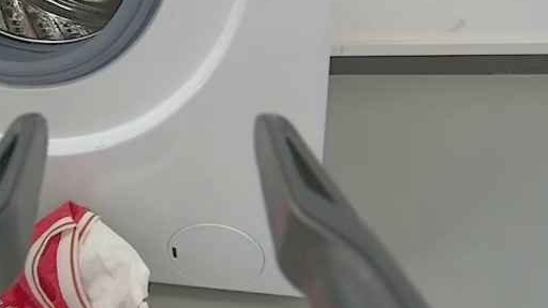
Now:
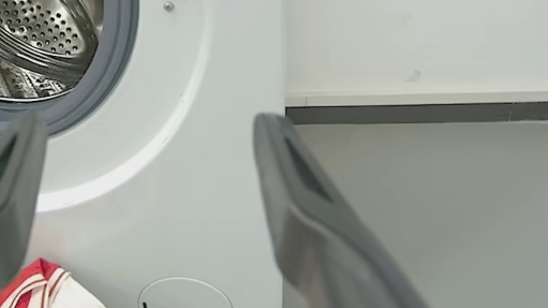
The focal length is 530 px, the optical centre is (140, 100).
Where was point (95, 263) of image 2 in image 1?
[125, 207]
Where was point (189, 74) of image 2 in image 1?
[227, 12]
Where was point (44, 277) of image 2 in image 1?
[73, 220]
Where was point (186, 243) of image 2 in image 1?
[218, 189]
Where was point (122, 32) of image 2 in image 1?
out of view
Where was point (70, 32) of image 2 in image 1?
out of view
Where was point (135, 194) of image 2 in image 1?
[167, 139]
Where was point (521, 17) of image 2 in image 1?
out of view
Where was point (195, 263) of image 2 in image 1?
[227, 210]
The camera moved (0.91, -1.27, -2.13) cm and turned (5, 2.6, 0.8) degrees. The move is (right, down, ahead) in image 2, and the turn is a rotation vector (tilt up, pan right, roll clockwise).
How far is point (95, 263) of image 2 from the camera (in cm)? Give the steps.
Match in image 1: (125, 207)
Lens distortion: small
Without the rotation = (125, 207) rotated by (-5, -2.6, -0.8) degrees = (102, 257)
Shift in x = 102 - 95 = 7 px, too small to triangulate
Depth by eye ≈ 61.6 cm
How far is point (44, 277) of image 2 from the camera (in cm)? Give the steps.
Match in image 1: (73, 220)
Lens distortion: small
Without the rotation = (73, 220) rotated by (-5, -2.6, -0.8) degrees = (49, 272)
Shift in x = 49 - 44 = 5 px, too small to triangulate
Depth by eye ≈ 59.8 cm
